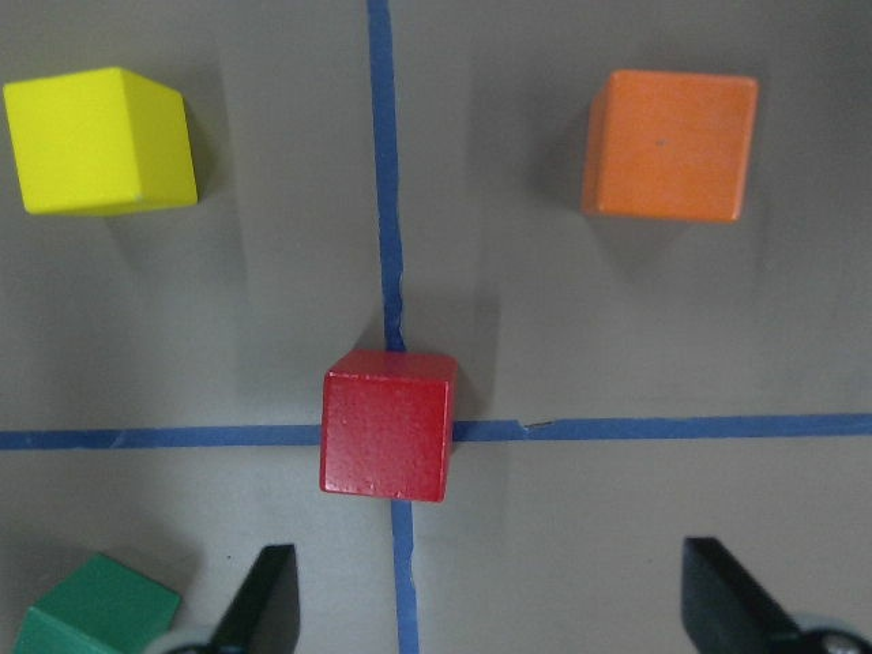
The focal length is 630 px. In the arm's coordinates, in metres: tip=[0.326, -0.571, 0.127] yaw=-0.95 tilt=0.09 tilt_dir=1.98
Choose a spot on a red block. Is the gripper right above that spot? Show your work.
Red block: at (388, 401)
Where the gripper would land: (492, 431)
Offset right in the image: about -0.038 m
Offset up in the image: about 0.025 m
Image right, in the arm's axes = (cos(yaw), sin(yaw)) = (cos(-0.95), sin(-0.95)) = (0.582, -0.813)
Image up, in the arm's axes = (-sin(yaw), cos(yaw)) = (0.813, 0.582)
Move = offset right * image right + offset up * image up = -0.038 * (0.582, -0.813) + 0.025 * (0.813, 0.582) = (-0.002, 0.045) m
New position = tip + move = (0.326, -0.571) + (-0.002, 0.045) = (0.324, -0.526) m
Distance to move = sqrt((-0.002)^2 + 0.045^2) = 0.045 m
Lined up (within 0.02 m)? 0.045 >= 0.02, so no
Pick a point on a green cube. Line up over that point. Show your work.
Green cube: at (104, 609)
Where the gripper would land: (492, 431)
Offset right in the image: about -0.179 m
Offset up in the image: about -0.080 m
Image right, in the arm's axes = (cos(yaw), sin(yaw)) = (cos(-0.95), sin(-0.95)) = (0.582, -0.813)
Image up, in the arm's axes = (-sin(yaw), cos(yaw)) = (0.813, 0.582)
Move = offset right * image right + offset up * image up = -0.179 * (0.582, -0.813) + (-0.080) * (0.813, 0.582) = (-0.169, 0.099) m
New position = tip + move = (0.326, -0.571) + (-0.169, 0.099) = (0.157, -0.472) m
Distance to move = sqrt((-0.169)^2 + 0.099^2) = 0.196 m
Lined up before moving (within 0.02 m)? 0.196 >= 0.02, so no
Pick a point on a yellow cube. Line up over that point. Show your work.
Yellow cube: at (101, 146)
Where the gripper would land: (492, 431)
Offset right in the image: about -0.144 m
Offset up in the image: about 0.122 m
Image right, in the arm's axes = (cos(yaw), sin(yaw)) = (cos(-0.95), sin(-0.95)) = (0.582, -0.813)
Image up, in the arm's axes = (-sin(yaw), cos(yaw)) = (0.813, 0.582)
Move = offset right * image right + offset up * image up = -0.144 * (0.582, -0.813) + 0.122 * (0.813, 0.582) = (0.015, 0.188) m
New position = tip + move = (0.326, -0.571) + (0.015, 0.188) = (0.341, -0.383) m
Distance to move = sqrt(0.015^2 + 0.188^2) = 0.189 m
Lined up before moving (within 0.02 m)? 0.189 >= 0.02, so no
